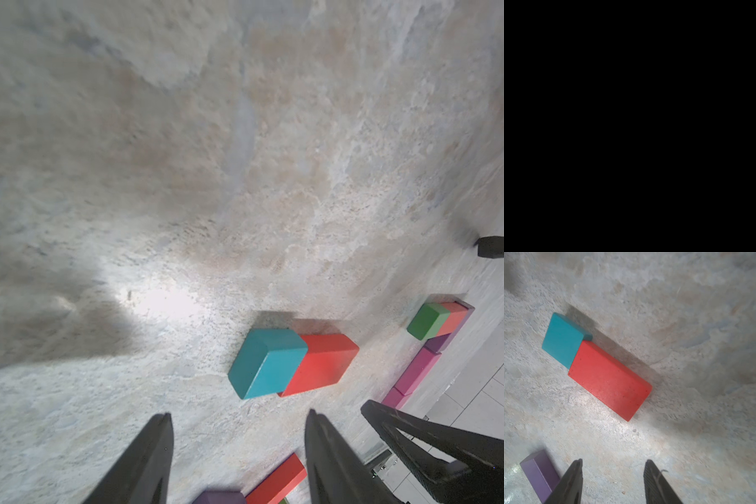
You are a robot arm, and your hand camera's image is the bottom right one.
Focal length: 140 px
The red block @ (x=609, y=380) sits 5.4 cm from the gripper's fingertips.
